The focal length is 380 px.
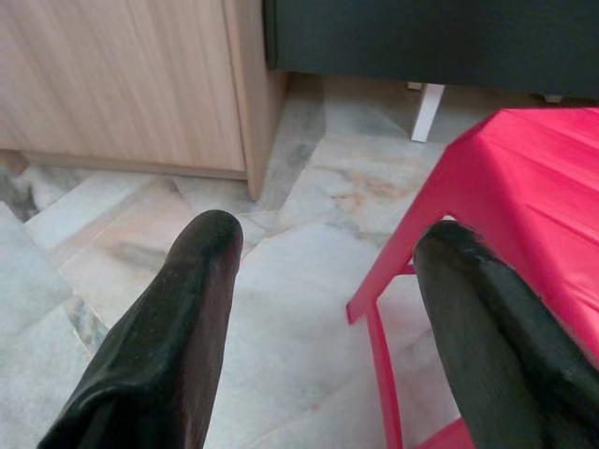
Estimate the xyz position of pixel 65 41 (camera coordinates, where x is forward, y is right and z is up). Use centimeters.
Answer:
(56.7, -35.9, 27.6)

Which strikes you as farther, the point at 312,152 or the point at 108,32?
the point at 312,152

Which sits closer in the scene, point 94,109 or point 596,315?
point 596,315

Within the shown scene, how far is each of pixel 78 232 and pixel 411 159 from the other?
752mm

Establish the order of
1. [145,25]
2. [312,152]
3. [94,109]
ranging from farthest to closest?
[312,152]
[94,109]
[145,25]

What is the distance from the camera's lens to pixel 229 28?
523 mm

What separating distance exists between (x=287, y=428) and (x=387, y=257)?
29.6cm

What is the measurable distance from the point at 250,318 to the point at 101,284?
284mm

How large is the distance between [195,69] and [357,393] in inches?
22.08

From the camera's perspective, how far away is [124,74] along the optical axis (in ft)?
1.973

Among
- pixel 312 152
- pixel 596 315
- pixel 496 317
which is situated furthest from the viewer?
pixel 312 152

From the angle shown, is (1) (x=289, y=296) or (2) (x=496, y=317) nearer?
(2) (x=496, y=317)

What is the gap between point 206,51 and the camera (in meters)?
0.554

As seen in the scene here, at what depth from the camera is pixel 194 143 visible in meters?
0.703

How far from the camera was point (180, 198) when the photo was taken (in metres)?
0.816

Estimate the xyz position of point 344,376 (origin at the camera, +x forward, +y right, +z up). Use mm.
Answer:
(598, 68, -244)

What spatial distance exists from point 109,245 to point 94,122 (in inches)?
9.28

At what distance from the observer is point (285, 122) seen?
98.0cm

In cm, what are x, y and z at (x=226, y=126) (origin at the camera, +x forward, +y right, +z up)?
(66.3, -13.4, 16.9)

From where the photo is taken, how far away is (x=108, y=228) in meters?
0.764

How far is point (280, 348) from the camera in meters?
0.622

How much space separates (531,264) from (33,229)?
0.866 meters

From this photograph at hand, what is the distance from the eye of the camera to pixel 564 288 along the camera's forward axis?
0.209m
